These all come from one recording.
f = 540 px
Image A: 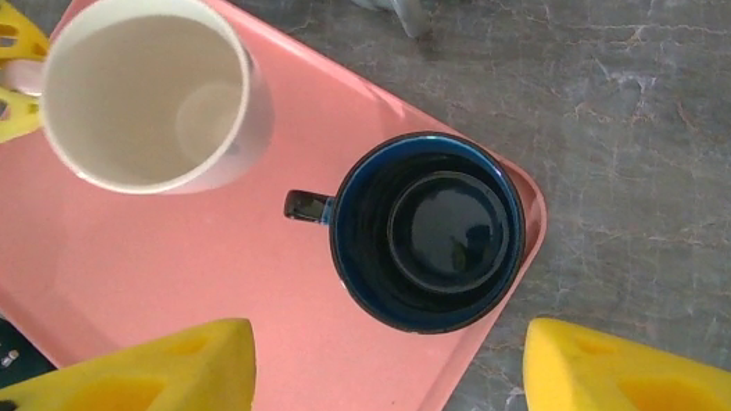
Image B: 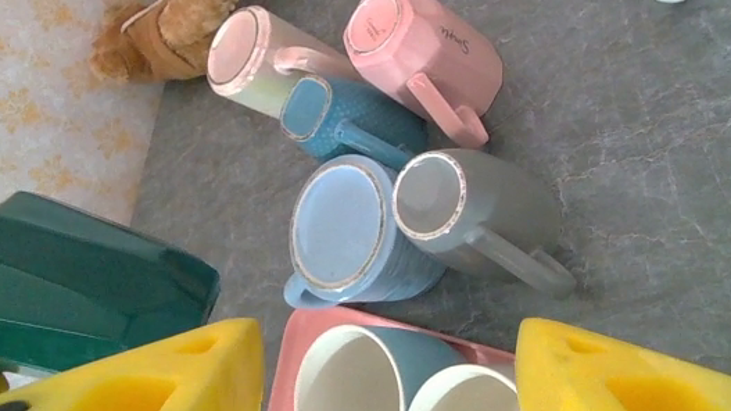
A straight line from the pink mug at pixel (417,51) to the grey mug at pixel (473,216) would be 12.3 centimetres long.
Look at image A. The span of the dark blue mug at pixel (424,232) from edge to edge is 8.8 centimetres.
